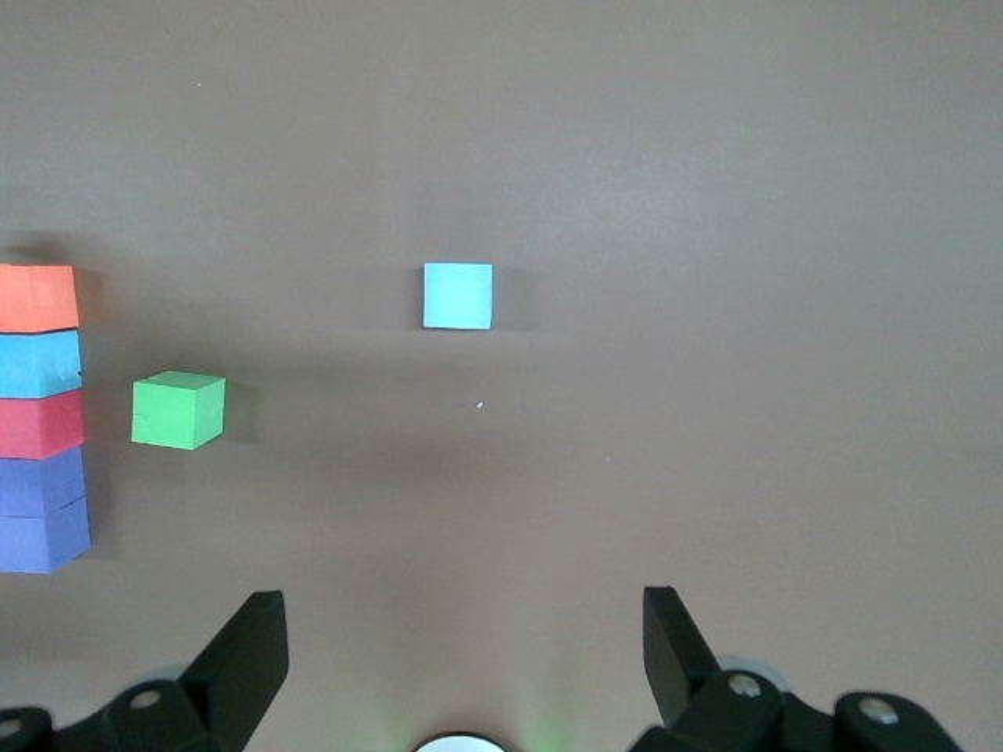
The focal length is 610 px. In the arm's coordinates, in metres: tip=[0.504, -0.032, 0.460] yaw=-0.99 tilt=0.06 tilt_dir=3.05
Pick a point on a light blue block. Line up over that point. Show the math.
Light blue block: at (458, 289)
Spot straight below the gripper: (506, 363)
Offset right in the picture: about -0.042 m
Offset up in the picture: about 0.077 m
Picture right, in the arm's axes = (cos(yaw), sin(yaw)) = (cos(-0.99), sin(-0.99)) = (0.549, -0.836)
Picture up, in the arm's axes = (-sin(yaw), cos(yaw)) = (0.836, 0.549)
Move = offset right * picture right + offset up * picture up = -0.042 * (0.549, -0.836) + 0.077 * (0.836, 0.549) = (0.041, 0.077) m
Target = tip + move = (0.504, -0.032) + (0.041, 0.077) = (0.545, 0.045) m
Length of the move = sqrt(0.041^2 + 0.077^2) = 0.087 m
Already lined up (within 0.02 m)? 0.087 >= 0.02, so no
